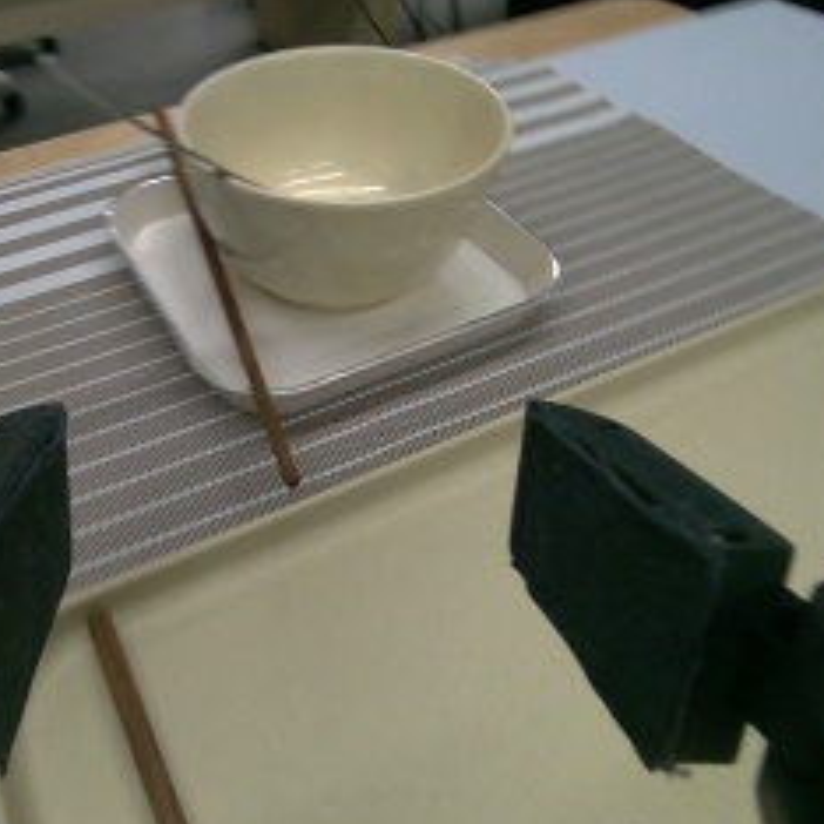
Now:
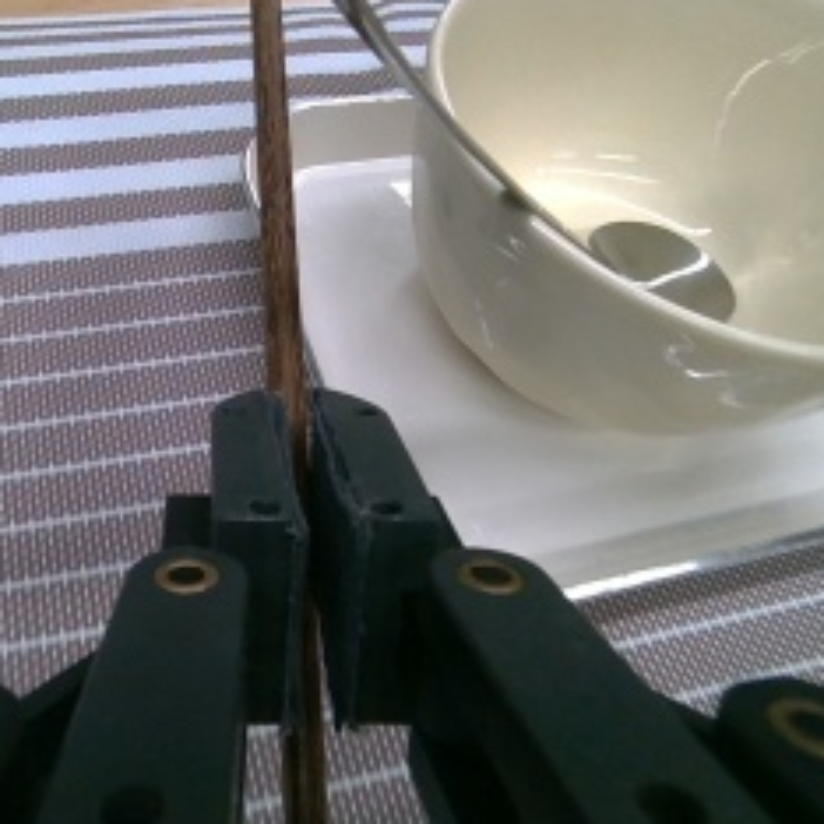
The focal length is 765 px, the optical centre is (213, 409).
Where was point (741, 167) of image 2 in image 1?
[400, 151]
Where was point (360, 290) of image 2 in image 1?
[196, 278]
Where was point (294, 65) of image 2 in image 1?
[134, 171]
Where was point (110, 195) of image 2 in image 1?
[31, 264]
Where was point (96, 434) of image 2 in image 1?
[44, 383]
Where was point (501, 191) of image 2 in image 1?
[213, 171]
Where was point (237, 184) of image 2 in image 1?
[114, 241]
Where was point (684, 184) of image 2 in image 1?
[376, 170]
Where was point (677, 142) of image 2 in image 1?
[362, 147]
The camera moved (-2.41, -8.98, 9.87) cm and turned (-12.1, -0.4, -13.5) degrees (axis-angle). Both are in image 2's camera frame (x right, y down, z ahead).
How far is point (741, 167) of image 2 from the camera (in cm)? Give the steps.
Same point in image 1: (400, 151)
Lens distortion: small
Corrected for the turn = (400, 151) rotated by (12.1, 0.4, 13.5) degrees = (504, 14)
Disparity in x = 504 - 741 = -237 px
Pixels from centre = 504 - 213 = 291 px
Depth = (focal length · move right - pixels from centre · move ahead) / disparity = (765 · (-2.41) - 291 · 9.87) / (-237) = (-1843.65 - 2872.17) / (-237) = -4715.82 / (-237) = 19.9 cm
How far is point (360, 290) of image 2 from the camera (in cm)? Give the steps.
Same point in image 1: (196, 278)
Lens distortion: small
Corrected for the turn = (196, 278) rotated by (12.1, 0.4, 13.5) degrees = (253, 105)
Disparity in y = 105 - 290 = -185 px
Pixels from centre = 105 - 409 = -304 px
Depth = (focal length · move down - pixels from centre · move ahead) / disparity = (765 · (-8.98) - (-304) · 9.87) / (-185) = (-6869.7 - (-3000.48)) / (-185) = -3869.22 / (-185) = 20.9 cm
